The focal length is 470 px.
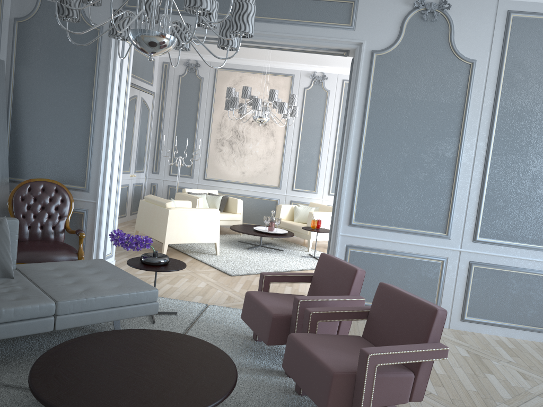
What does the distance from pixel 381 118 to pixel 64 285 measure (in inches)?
103

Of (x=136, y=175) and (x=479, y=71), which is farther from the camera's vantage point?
(x=136, y=175)

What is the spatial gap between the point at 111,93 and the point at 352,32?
212 cm

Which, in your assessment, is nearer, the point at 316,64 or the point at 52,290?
the point at 52,290

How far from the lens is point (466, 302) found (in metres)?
3.84

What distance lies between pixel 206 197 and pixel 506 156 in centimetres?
449

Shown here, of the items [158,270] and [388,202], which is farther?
[388,202]

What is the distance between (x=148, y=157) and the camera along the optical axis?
7.82 metres

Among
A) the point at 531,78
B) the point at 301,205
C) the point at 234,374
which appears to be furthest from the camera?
the point at 301,205

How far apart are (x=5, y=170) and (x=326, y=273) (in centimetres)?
294

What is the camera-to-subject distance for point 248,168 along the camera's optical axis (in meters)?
7.66

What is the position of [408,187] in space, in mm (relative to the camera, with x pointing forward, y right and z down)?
(3844, 1121, -61)

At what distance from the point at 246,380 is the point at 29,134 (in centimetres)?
301

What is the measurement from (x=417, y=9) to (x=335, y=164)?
12.8 ft

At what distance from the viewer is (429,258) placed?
12.7 ft

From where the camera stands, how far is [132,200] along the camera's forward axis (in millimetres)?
7354

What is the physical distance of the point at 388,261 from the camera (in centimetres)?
390

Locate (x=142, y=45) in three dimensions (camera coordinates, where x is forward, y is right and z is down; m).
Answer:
(2.21, -0.61, -0.71)

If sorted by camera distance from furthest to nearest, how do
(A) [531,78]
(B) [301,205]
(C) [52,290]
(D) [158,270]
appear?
1. (B) [301,205]
2. (A) [531,78]
3. (D) [158,270]
4. (C) [52,290]

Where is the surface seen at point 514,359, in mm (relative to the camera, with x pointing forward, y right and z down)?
(3362, 1738, 1175)

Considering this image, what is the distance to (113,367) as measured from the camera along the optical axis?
6.74ft

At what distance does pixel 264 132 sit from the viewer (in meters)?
7.59

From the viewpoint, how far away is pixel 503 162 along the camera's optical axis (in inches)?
148
